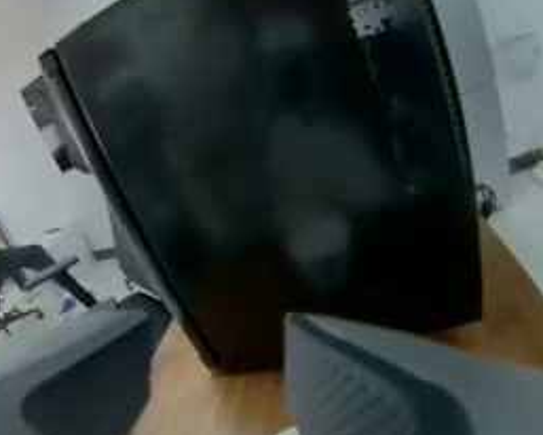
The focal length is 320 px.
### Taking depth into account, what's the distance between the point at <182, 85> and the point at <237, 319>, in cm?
Measured in 3D, the distance from the point at <182, 85> to the point at <237, 319> is 28.0cm.

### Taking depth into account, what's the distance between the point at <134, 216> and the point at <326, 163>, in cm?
Measured in 3D, the distance from the point at <134, 216> to the point at <326, 163> is 21.3cm.

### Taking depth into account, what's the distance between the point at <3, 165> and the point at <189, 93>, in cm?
Measured in 3D, the distance from the point at <3, 165> to the point at <189, 93> is 341.7cm.

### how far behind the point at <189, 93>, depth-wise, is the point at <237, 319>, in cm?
The depth of the point at <237, 319> exceeds that of the point at <189, 93> by 13.4cm.

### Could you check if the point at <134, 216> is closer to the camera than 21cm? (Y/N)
N

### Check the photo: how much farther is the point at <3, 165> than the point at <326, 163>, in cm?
Behind the point at <326, 163>, at a greater camera distance, sits the point at <3, 165>, by 217.5cm.

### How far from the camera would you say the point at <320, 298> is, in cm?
The distance from the camera to the point at <320, 298> is 35.6cm.

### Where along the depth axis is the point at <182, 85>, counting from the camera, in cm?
The point at <182, 85> lies at roughly 25.1cm from the camera.

